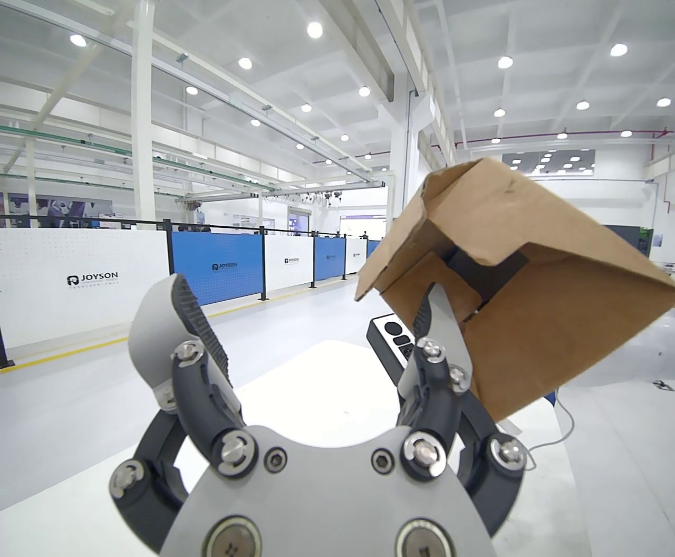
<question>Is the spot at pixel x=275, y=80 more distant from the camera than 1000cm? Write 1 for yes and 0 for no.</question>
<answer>0</answer>
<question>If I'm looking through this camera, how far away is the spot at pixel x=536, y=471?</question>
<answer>35.0cm.</answer>
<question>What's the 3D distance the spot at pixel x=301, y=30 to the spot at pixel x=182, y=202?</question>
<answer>487.5cm.</answer>
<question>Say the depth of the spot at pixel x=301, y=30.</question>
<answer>466.0cm.</answer>
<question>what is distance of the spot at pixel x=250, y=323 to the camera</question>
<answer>285.6cm.</answer>
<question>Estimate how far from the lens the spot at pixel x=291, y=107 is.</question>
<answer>684.2cm.</answer>
